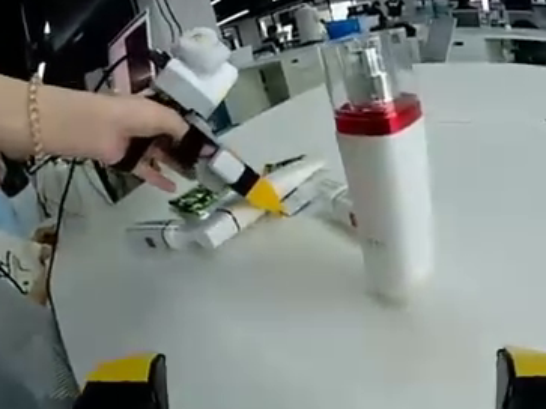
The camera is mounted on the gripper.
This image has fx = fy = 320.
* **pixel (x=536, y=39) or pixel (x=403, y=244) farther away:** Pixel (x=536, y=39).
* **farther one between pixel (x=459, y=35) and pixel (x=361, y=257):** Pixel (x=459, y=35).
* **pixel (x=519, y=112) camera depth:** 392 millimetres.
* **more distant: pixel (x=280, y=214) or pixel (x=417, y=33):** Pixel (x=417, y=33).
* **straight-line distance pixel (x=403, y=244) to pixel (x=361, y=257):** 82 millimetres.
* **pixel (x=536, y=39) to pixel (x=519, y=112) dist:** 1967 millimetres.
